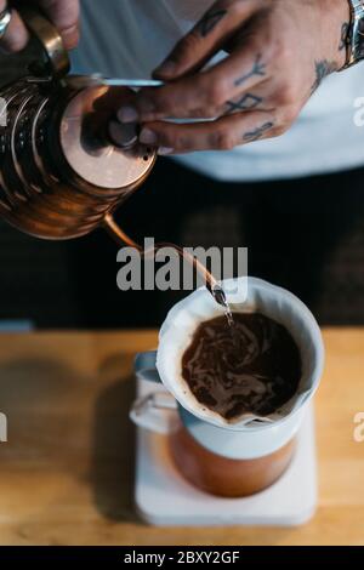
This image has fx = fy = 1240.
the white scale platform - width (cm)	13.0
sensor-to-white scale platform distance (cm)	90.2
